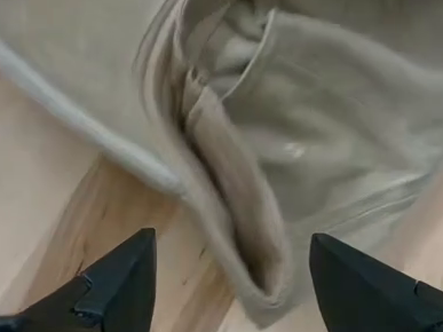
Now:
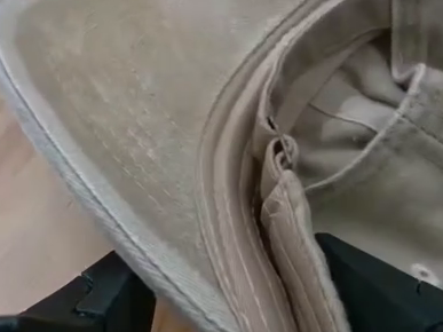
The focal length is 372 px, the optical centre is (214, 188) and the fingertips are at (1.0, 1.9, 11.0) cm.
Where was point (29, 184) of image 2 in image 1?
out of view
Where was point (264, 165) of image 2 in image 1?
[186, 86]
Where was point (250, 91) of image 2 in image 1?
[163, 37]
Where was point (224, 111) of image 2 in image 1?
[145, 52]
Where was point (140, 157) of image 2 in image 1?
[94, 91]
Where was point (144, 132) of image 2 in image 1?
[92, 74]
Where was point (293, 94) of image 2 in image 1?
[193, 38]
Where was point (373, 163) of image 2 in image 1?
[252, 80]
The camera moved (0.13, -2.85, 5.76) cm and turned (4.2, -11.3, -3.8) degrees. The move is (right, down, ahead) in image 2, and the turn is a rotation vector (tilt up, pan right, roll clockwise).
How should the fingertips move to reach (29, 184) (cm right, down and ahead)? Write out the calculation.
Match in image 1: out of view, so can't triangulate
Depth by eye ~ 13.6 cm
Right of the camera = (x - centre x) * depth / focal length = (29 - 214) * 13.6 / 372 = -6.8 cm
Down from the camera = (y - centre y) * depth / focal length = (184 - 188) * 13.6 / 372 = -0.1 cm
Offset = (right, down, depth) - fingertips = (-6.8, -0.1, 13.6) - (1.0, 1.9, 11.0) = (-7.8, -2.0, 2.6) cm
Between the fingers? no
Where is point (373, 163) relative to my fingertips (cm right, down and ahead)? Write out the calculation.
Match in image 1: (252, 80)
Lens distortion: small
Corrected for the turn = (252, 80) rotated by (-4.2, 11.3, 3.8) degrees = (334, 110)
Shift in y = 110 - 163 = -53 px
Pixels from centre = 110 - 188 = -78 px
Depth = (focal length * move down - pixels from centre * move ahead) / shift = (372 * (-2.85) - (-78) * 5.76) / (-53) = (-1060.2 - (-449.28)) / (-53) = -610.92 / (-53) = 11.5 cm
Right of the camera = (x - centre x) * depth / focal length = (373 - 214) * 11.5 / 372 = 4.9 cm
Down from the camera = (y - centre y) * depth / focal length = (163 - 188) * 11.5 / 372 = -0.8 cm
Offset = (right, down, depth) - fingertips = (4.9, -0.8, 11.5) - (1.0, 1.9, 11.0) = (3.9, -2.7, 0.5) cm
Between the fingers? no
